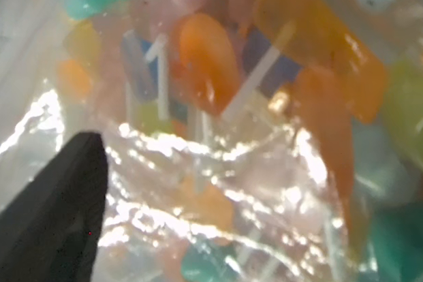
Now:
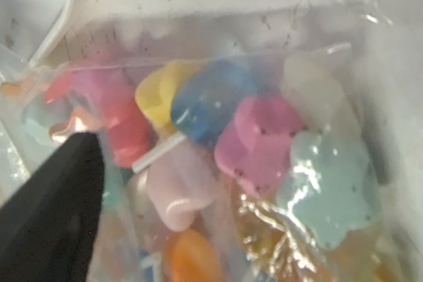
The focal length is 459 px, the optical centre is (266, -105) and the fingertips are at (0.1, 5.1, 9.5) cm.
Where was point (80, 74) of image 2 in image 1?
out of view
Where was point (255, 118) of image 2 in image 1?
out of view
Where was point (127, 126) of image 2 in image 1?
out of view
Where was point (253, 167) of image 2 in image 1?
out of view
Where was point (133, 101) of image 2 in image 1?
out of view
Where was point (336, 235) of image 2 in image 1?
out of view
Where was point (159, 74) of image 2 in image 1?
out of view
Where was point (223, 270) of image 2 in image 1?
[236, 63]
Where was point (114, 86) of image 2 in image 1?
out of view
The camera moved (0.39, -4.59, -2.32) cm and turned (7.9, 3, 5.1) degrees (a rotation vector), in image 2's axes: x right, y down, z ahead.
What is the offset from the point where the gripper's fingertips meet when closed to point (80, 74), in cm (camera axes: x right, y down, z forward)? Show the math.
In image 1: out of view, so can't triangulate
Depth ≈ 16.7 cm
Right of the camera ≈ -6.8 cm
Down from the camera ≈ 6.1 cm
From the fingertips = (right, down, depth) - fingertips = (-6.8, 6.1, 16.7) - (0.1, 5.1, 9.5) = (-6.9, 1.0, 7.2) cm
Is that point where the fingertips would close? no
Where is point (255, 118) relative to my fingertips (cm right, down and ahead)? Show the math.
In image 1: out of view, so can't triangulate
Depth ≈ 12.2 cm
Right of the camera ≈ -0.3 cm
Down from the camera ≈ 5.5 cm
From the fingertips = (right, down, depth) - fingertips = (-0.3, 5.5, 12.2) - (0.1, 5.1, 9.5) = (-0.4, 0.4, 2.7) cm
Is that point where the fingertips would close? no
